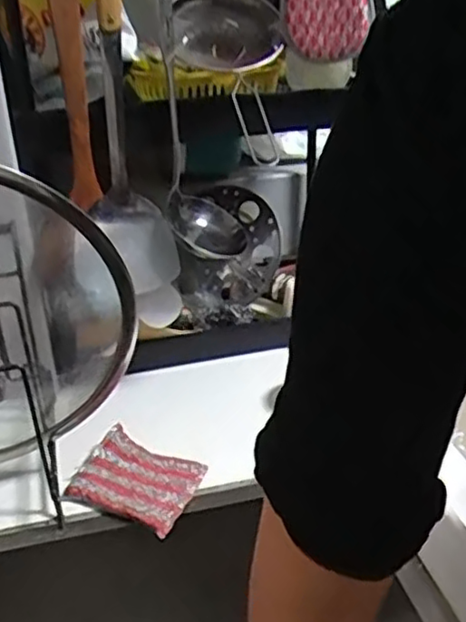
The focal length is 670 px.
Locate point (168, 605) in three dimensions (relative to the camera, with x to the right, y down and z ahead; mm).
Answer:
(-63, 284, 660)

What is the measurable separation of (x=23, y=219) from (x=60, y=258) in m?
0.07

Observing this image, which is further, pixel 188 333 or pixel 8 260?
pixel 188 333

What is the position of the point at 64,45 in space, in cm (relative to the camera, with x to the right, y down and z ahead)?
(-15.1, -23.8, 59.5)

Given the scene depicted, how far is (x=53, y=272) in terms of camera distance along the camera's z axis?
2.219ft

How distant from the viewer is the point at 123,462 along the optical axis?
2.060 ft

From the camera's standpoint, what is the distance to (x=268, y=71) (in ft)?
2.24

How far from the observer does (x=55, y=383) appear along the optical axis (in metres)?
0.74

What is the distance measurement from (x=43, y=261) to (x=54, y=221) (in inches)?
1.82

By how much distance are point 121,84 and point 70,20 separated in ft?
0.24

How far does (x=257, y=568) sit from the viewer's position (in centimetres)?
36.7

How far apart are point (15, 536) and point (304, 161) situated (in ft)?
1.93

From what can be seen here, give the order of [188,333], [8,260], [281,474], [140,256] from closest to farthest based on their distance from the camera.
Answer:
[281,474] → [8,260] → [140,256] → [188,333]

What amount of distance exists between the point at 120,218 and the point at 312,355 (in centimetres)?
38.4

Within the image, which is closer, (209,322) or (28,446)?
(28,446)

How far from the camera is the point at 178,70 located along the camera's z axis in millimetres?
646

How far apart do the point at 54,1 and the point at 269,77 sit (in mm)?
229

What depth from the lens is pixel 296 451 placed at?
13.52 inches

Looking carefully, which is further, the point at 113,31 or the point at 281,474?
the point at 113,31

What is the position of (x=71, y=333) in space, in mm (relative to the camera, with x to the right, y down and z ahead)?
(-175, 24, 728)

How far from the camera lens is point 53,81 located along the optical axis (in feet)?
2.26

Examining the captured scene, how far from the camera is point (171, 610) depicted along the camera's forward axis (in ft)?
2.17

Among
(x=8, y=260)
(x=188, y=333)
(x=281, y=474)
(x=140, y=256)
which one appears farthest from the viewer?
(x=188, y=333)
